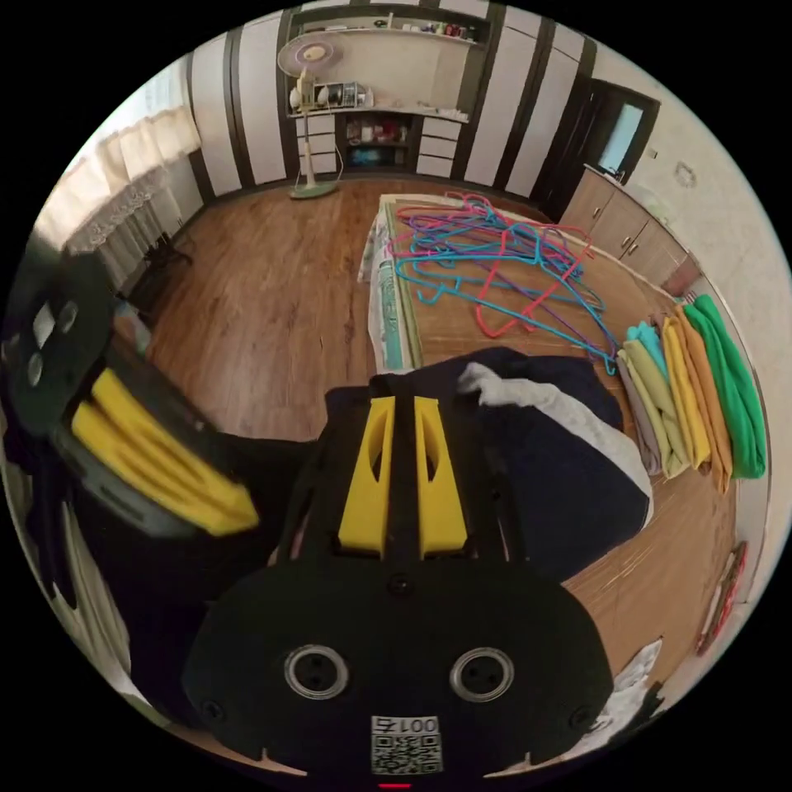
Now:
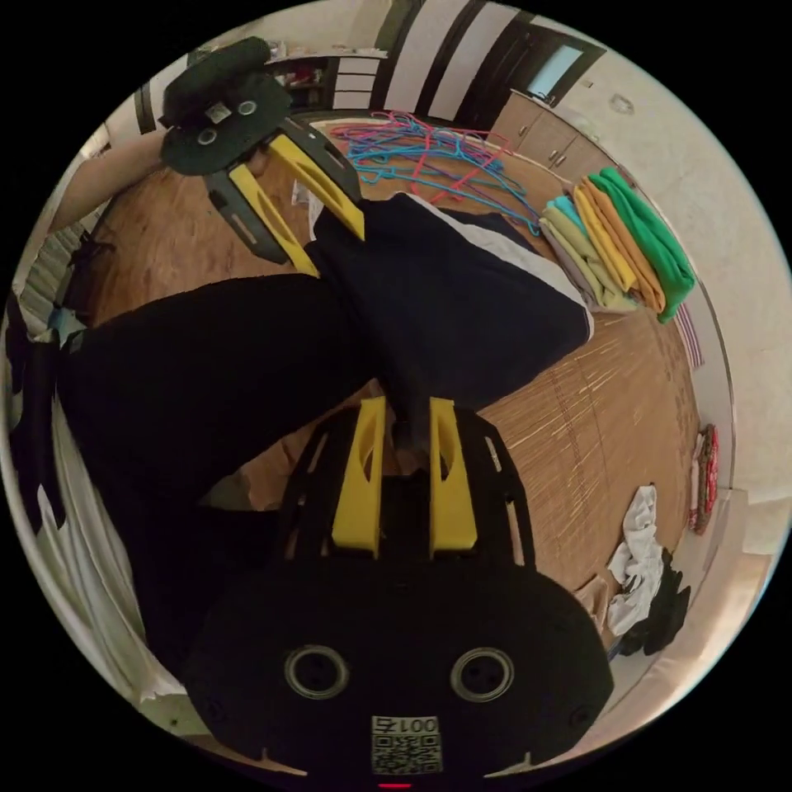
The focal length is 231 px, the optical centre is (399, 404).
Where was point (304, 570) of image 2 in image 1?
on the gripper
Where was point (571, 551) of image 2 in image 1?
out of view
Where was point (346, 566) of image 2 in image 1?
on the gripper
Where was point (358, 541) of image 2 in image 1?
on the gripper
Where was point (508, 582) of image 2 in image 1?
on the gripper
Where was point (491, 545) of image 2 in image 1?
on the gripper
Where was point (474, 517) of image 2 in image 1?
on the gripper
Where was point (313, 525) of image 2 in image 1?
on the gripper
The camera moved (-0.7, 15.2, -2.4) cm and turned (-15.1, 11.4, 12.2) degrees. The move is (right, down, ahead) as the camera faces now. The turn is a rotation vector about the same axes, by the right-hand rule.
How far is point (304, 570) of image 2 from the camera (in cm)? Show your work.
Same point in image 1: it moves with the camera, so can't triangulate
Depth ≈ 4.6 cm
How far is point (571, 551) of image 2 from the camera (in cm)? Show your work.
Same point in image 1: out of view, so can't triangulate
Depth ≈ 27.8 cm
